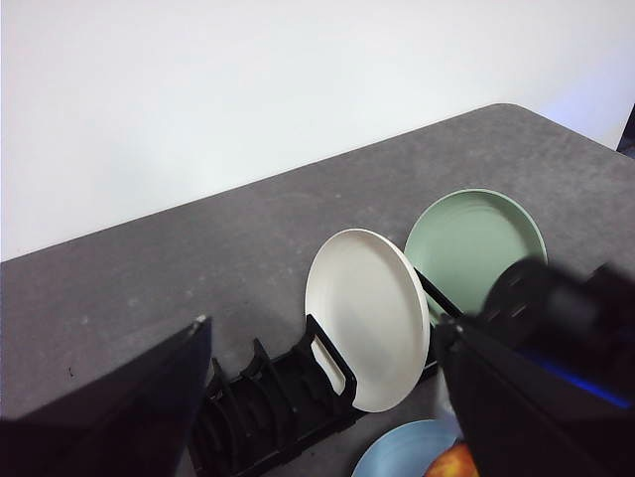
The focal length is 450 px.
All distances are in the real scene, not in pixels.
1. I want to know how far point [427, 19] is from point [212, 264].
Close to 645mm.
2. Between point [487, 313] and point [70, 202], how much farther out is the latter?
By about 513mm.
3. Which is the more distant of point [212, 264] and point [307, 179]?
Point [307, 179], by depth.
